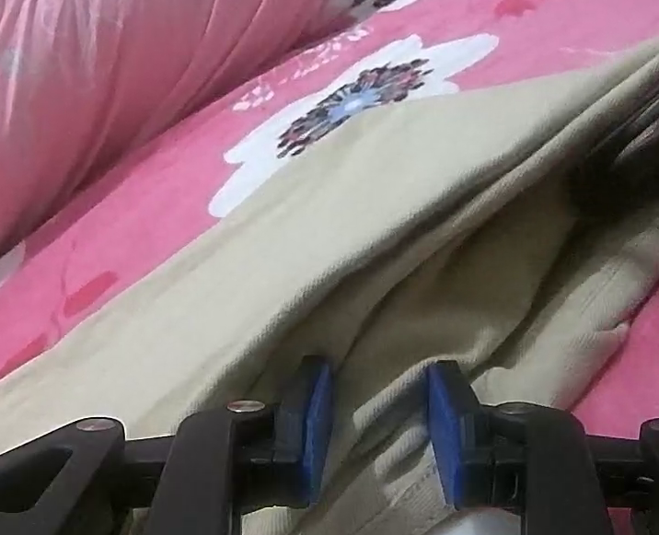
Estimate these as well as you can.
Input: Pixel (413,136) and pixel (158,154): how much farther off is the second one (inches)? Return JSON.
Output: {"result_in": 13.9}
Input: Give me the range from the camera to pixel (310,337). I need it in inches. Return JSON.
Output: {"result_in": 6.0}
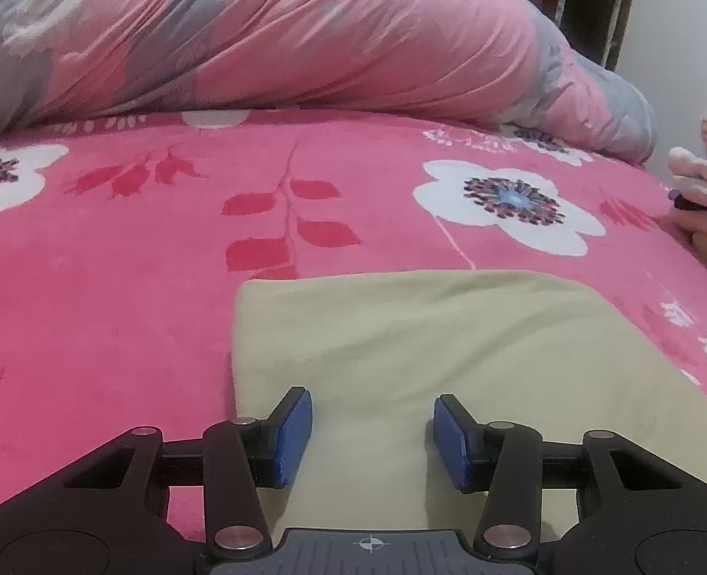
Input: Pixel (510,529) and pixel (659,418): how much farther off is the second one (inches)? Return JSON.
Output: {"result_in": 3.9}
Input: Give me the range from the camera to pixel (16,307). I need it in inches. Return JSON.
Output: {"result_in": 8.2}
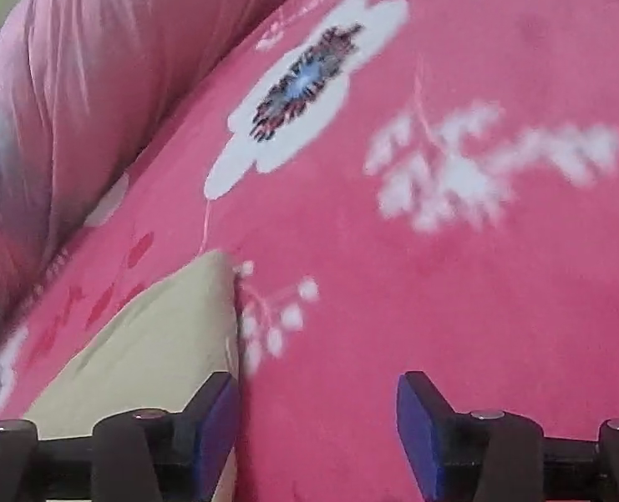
Input: Give me the range from the camera to pixel (435,257). I need it in inches. Return JSON.
Output: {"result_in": 9.5}
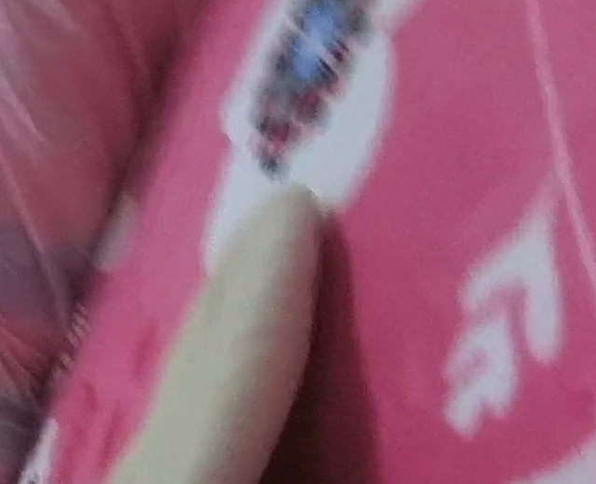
Input: Give me the range from the camera to pixel (267,442). I need it in inches. Return JSON.
Output: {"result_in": 6.4}
